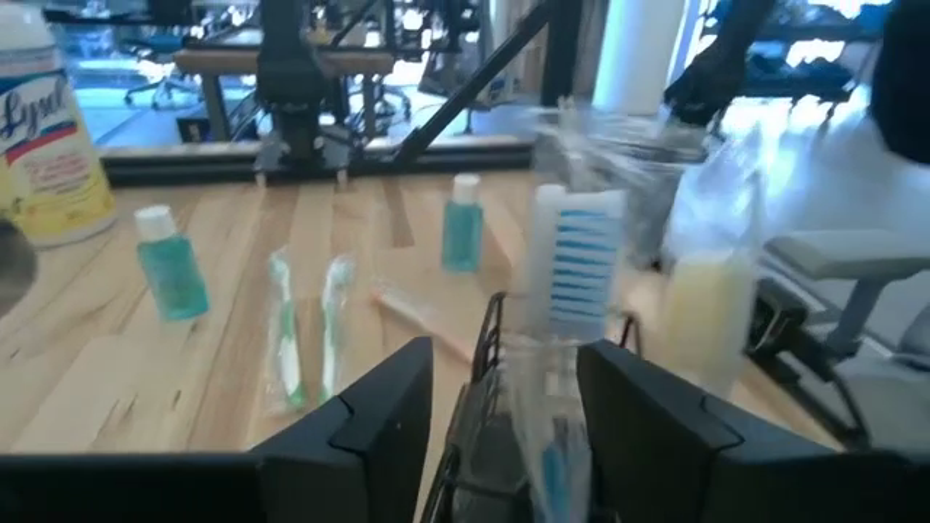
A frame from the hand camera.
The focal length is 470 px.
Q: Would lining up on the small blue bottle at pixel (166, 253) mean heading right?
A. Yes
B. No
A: B. No
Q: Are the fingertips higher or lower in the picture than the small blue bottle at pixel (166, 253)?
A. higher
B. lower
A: B. lower
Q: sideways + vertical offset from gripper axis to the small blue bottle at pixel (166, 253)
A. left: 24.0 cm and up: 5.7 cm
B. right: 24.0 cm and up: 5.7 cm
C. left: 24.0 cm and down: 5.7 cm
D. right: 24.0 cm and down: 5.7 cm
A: C. left: 24.0 cm and down: 5.7 cm
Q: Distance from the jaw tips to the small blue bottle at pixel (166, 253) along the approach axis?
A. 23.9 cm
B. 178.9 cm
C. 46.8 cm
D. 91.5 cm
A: A. 23.9 cm
